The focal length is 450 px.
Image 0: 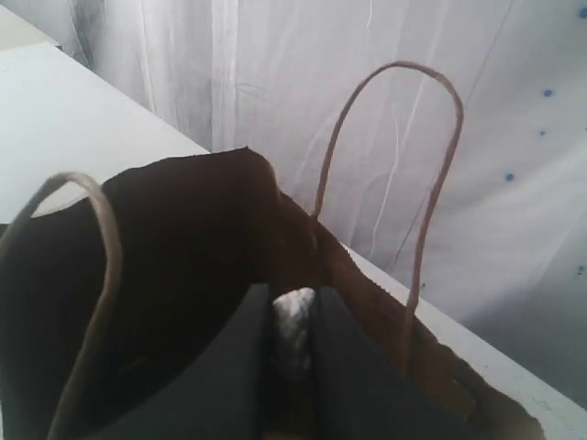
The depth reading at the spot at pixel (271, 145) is 0.76 m.
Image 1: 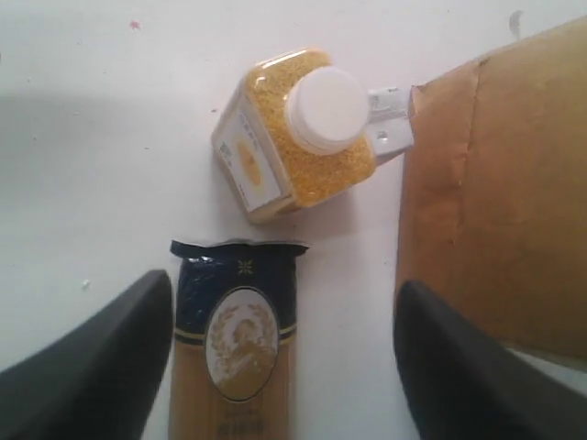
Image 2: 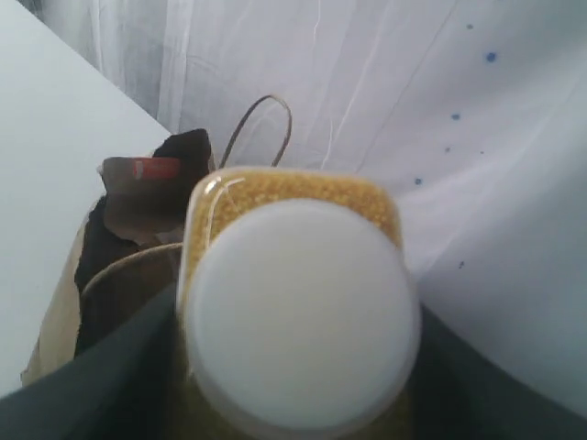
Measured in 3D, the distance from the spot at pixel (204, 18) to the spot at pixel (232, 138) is 0.19 m.
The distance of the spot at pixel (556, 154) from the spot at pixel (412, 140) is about 0.16 m.
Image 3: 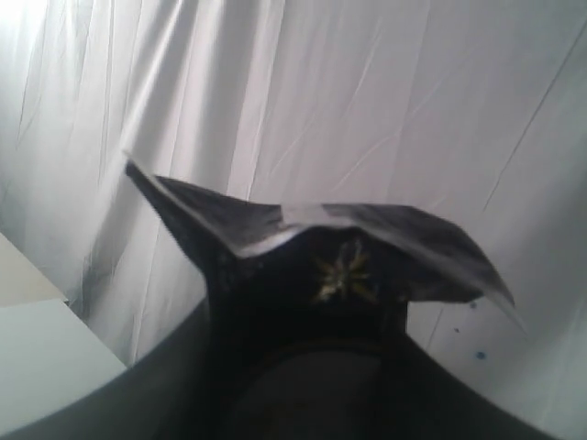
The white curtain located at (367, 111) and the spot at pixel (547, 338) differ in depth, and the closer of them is the spot at pixel (547, 338).
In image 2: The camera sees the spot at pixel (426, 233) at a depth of 0.62 m.
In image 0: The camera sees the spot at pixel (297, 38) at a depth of 0.63 m.
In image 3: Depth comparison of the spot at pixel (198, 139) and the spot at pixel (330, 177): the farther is the spot at pixel (198, 139).
